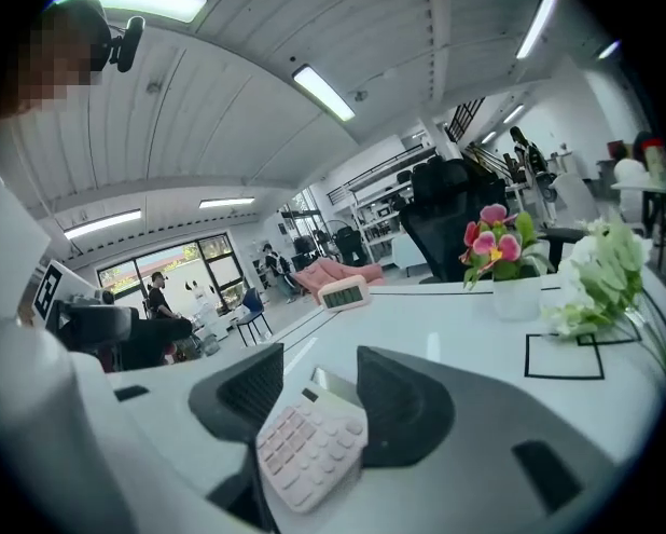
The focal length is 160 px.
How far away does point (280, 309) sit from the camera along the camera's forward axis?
141.17 inches

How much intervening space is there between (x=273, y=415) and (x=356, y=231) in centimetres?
288.7

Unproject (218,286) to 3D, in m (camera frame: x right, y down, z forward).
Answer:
(-2.923, 0.497, 3.584)

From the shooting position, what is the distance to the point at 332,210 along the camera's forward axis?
15.723 feet

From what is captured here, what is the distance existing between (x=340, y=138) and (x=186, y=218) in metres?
3.647

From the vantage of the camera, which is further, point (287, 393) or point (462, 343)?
point (287, 393)

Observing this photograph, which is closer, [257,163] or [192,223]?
[257,163]

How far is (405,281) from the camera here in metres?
2.328

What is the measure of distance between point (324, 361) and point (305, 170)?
3934 millimetres

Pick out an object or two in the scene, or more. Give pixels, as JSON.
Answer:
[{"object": "calculator", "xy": [307, 445]}]

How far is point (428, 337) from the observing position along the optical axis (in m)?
0.224

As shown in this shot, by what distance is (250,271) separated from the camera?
396.4 centimetres

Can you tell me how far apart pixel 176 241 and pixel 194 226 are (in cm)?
58.0

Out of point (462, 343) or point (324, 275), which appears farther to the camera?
point (324, 275)

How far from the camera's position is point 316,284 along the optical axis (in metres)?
1.413

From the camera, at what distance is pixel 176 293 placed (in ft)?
9.081

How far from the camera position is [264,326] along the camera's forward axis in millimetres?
2774

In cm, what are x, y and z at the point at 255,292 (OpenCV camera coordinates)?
(-122.1, 41.3, 240.4)
